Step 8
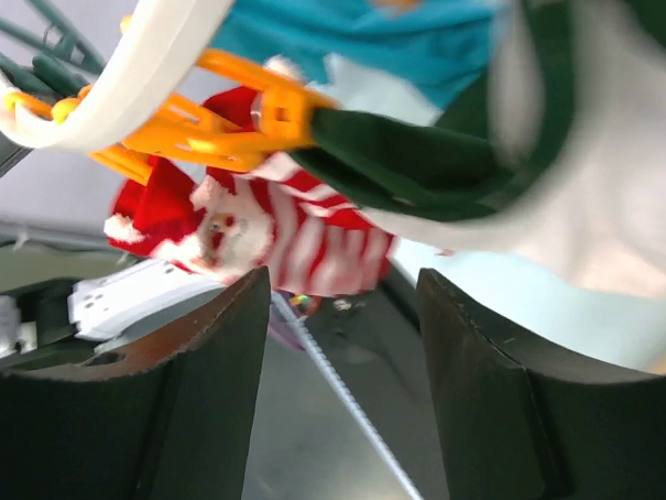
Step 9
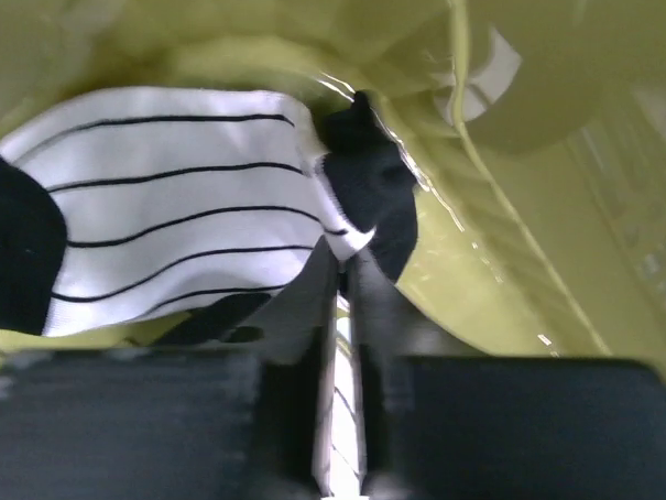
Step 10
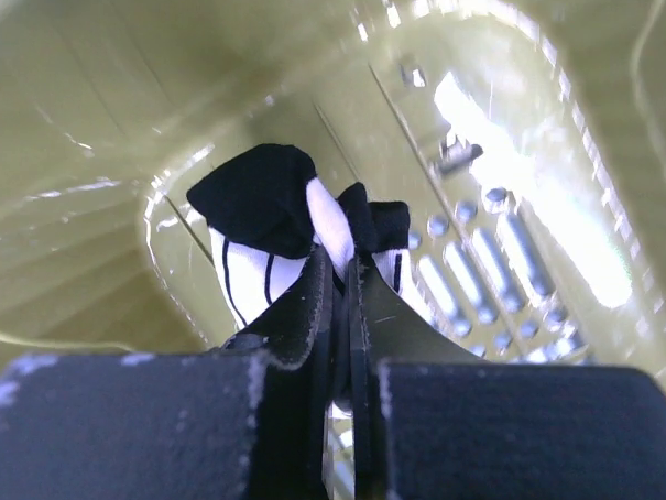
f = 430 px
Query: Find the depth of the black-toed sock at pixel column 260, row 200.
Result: About 0.141m
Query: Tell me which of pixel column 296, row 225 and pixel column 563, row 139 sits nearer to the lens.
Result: Pixel column 296, row 225
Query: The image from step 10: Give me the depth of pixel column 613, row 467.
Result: About 0.030m
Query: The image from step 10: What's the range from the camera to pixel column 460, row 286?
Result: About 0.233m
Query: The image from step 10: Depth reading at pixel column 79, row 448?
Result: About 0.031m
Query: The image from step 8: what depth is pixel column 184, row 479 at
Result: About 0.083m
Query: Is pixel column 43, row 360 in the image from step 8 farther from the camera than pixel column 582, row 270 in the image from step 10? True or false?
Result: True
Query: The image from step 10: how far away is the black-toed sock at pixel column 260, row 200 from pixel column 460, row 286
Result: About 0.135m
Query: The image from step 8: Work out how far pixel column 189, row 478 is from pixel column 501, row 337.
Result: About 0.072m
